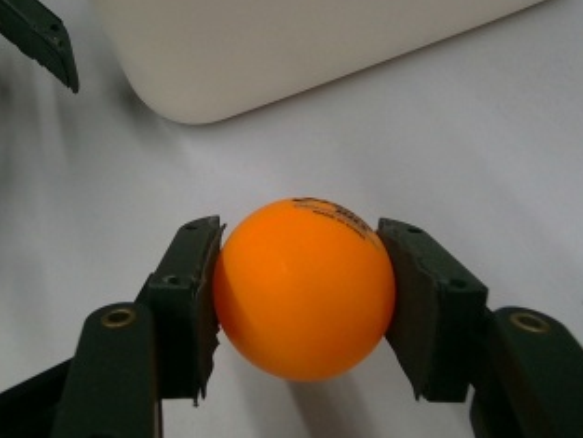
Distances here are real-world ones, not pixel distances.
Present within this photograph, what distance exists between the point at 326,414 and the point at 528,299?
0.079 meters

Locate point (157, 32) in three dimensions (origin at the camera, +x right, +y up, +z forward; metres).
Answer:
(-0.047, 0.066, 0.139)

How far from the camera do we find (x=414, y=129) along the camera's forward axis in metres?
0.185

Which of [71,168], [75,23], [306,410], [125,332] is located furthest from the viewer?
[75,23]

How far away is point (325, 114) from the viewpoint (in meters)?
0.192

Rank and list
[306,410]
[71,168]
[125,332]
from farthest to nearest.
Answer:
[71,168], [306,410], [125,332]

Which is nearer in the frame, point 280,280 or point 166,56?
point 280,280

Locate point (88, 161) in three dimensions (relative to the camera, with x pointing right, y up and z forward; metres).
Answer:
(-0.096, 0.027, 0.183)

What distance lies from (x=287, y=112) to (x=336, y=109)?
23mm

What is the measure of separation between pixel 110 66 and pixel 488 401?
0.231m

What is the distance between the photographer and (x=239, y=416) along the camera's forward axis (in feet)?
0.419

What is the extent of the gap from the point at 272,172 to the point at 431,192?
0.215 ft

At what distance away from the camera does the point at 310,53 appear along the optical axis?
170mm

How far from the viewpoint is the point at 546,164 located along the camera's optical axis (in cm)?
17.3

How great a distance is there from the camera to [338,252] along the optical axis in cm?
6.7

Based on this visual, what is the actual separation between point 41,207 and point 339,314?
0.526 feet

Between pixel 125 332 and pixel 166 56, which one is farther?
pixel 166 56

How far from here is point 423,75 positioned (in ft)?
0.664

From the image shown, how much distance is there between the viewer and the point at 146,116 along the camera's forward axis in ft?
0.644

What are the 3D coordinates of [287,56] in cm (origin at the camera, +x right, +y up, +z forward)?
(-0.2, 6.7, 16.7)

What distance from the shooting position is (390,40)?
18.5 centimetres

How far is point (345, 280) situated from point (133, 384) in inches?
1.39

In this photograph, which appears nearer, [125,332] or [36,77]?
[125,332]
